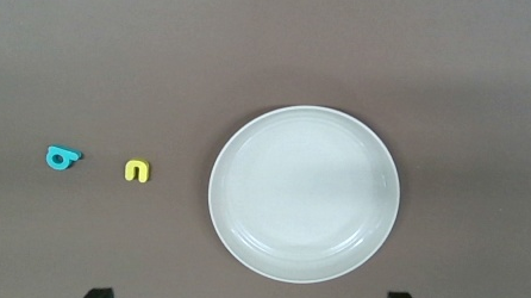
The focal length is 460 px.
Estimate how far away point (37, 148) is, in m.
0.486
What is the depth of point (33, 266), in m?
0.524
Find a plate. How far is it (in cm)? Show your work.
Location: (304, 191)
Opposite edges: (208, 194), (399, 194)
Size in the image = 399 - 208 = 191 px
Actual size ≈ 19.6 cm
Depth = focal length · actual size / size in the image = 460 · 19.6 / 191 = 47.2 cm
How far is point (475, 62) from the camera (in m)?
0.464
